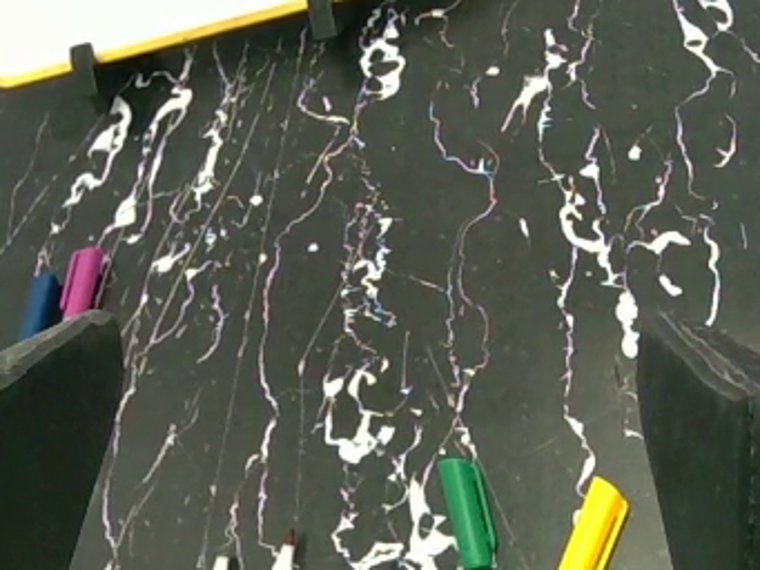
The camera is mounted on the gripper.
the green cap at [464, 488] fingertip range: 19 cm
the yellow cap at [605, 510] distance along gripper axis: 4 cm
the yellow cap at [605, 510] left/right of gripper: right
